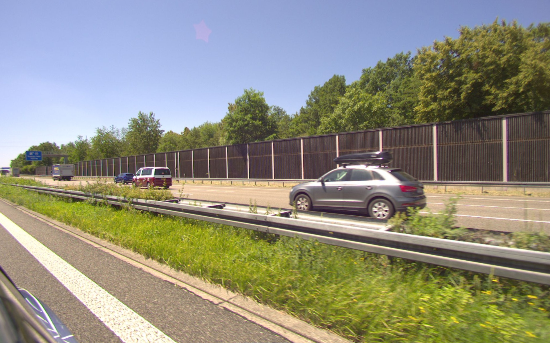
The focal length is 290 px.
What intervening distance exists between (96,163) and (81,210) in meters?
71.2

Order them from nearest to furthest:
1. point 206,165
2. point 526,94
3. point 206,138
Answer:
point 526,94, point 206,165, point 206,138

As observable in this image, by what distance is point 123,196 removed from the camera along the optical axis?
9.02m

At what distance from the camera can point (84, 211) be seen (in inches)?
411

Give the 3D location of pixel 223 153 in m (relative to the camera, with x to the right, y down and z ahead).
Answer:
(-6.19, -2.21, 37.52)

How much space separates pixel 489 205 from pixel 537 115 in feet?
53.9

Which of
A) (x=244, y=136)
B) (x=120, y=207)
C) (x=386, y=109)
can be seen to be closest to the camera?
(x=120, y=207)

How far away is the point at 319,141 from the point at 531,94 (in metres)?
15.7

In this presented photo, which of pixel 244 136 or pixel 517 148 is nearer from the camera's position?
pixel 517 148

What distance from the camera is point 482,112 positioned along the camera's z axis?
20.5 meters

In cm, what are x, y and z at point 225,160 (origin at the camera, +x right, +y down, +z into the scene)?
(-592, -124, 3722)

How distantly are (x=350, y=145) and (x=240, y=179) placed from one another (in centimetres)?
1495

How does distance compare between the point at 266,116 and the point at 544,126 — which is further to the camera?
the point at 266,116

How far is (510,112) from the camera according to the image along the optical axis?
20.0 meters

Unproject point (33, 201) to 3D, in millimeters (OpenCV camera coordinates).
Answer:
(-12214, 1533, 14719)

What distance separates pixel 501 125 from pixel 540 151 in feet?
8.37

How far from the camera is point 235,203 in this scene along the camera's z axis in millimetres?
13339

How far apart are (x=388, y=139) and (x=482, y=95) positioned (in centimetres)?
686

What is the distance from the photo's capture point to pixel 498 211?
6.20 m

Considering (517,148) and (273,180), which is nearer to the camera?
(517,148)

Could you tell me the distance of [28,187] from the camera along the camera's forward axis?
19.4 metres

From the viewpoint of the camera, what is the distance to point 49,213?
32.9 ft

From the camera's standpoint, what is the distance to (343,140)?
2599 cm
